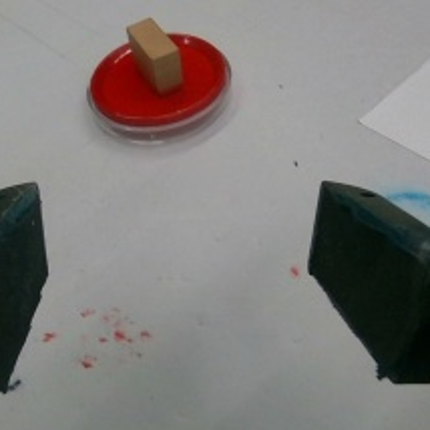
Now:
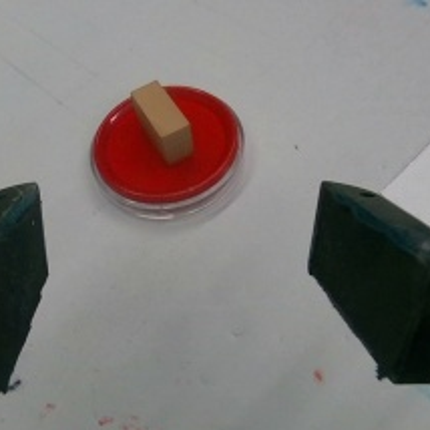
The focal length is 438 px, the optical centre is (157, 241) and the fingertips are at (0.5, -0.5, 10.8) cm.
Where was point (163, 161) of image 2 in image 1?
[154, 90]
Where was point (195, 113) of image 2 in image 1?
[186, 53]
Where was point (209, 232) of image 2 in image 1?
[196, 158]
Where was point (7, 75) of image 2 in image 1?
[15, 35]
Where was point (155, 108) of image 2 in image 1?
[148, 39]
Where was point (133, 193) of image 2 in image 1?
[125, 119]
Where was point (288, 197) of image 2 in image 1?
[272, 126]
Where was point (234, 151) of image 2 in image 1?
[221, 85]
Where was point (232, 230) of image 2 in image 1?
[217, 153]
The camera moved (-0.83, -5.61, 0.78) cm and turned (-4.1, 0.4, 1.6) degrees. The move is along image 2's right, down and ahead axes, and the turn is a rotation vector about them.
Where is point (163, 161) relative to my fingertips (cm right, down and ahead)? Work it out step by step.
Match in image 1: (154, 90)
Lens distortion: small
Corrected for the turn = (154, 90) rotated by (4.1, -0.4, -1.6) degrees = (146, 54)
Parallax in y = 54 - 161 = -107 px
Pixels from centre = 54 - 241 = -187 px
Depth = (focal length × move down - pixels from centre × move ahead) / parallax = (438 × (-5.61) - (-187) × 0.78) / (-107) = (-2457.18 - (-145.86)) / (-107) = -2311.32 / (-107) = 21.6 cm
Right of the camera = (x - centre x) × depth / focal length = (163 - 157) × 21.6 / 438 = 0.3 cm
Down from the camera = (y - centre y) × depth / focal length = (161 - 241) × 21.6 / 438 = -3.9 cm
Offset = (right, down, depth) - fingertips = (0.3, -3.9, 21.6) - (0.5, -0.5, 10.8) = (-0.2, -3.4, 10.8) cm
Is that point where the fingertips would close? no
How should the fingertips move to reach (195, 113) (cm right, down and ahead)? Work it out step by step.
Match in image 1: (186, 53)
Lens distortion: small
Corrected for the turn = (186, 53) rotated by (4.1, -0.4, -1.6) degrees = (178, 14)
Parallax in y = 14 - 113 = -99 px
Pixels from centre = 14 - 241 = -227 px
Depth = (focal length × move down - pixels from centre × move ahead) / parallax = (438 × (-5.61) - (-227) × 0.78) / (-99) = (-2457.18 - (-177.06)) / (-99) = -2280.12 / (-99) = 23.0 cm
Right of the camera = (x - centre x) × depth / focal length = (195 - 157) × 23.0 / 438 = 2.0 cm
Down from the camera = (y - centre y) × depth / focal length = (113 - 241) × 23.0 / 438 = -6.7 cm
Offset = (right, down, depth) - fingertips = (2.0, -6.7, 23.0) - (0.5, -0.5, 10.8) = (1.5, -6.2, 12.2) cm
Is that point where the fingertips would close? no
